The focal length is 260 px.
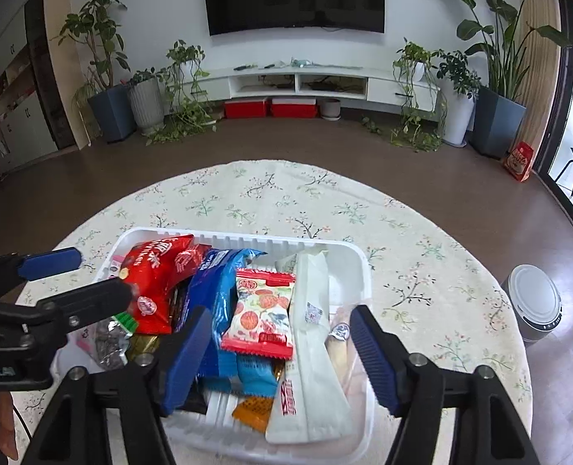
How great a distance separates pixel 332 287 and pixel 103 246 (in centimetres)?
31.2

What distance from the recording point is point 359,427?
0.410ft

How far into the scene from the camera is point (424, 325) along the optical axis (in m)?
0.20

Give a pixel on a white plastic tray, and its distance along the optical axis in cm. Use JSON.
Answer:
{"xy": [356, 255], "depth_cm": 22.9}

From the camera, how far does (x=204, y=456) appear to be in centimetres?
12.7

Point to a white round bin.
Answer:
[536, 305]

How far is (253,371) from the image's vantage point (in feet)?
0.48

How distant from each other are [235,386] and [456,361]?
0.19 metres

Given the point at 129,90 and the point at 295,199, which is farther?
the point at 129,90

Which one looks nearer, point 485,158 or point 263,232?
point 263,232

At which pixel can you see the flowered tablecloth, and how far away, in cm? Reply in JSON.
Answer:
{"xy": [279, 197], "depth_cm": 33.9}

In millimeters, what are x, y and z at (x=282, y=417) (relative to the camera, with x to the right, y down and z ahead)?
(-2, 112, 124)

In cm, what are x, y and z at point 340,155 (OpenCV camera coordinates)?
(31.3, -44.4, 139.2)

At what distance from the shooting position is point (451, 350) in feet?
0.58

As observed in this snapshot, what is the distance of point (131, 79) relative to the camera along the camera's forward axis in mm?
1499

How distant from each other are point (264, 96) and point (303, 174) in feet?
5.63

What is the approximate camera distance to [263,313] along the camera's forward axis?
0.511ft

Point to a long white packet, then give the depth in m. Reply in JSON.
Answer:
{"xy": [312, 330], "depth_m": 0.156}

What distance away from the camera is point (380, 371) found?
0.241ft

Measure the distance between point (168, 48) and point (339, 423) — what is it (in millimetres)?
2389

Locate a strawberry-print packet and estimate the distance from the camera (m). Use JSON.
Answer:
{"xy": [262, 309], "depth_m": 0.158}

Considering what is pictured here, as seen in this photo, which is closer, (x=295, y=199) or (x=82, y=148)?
(x=295, y=199)
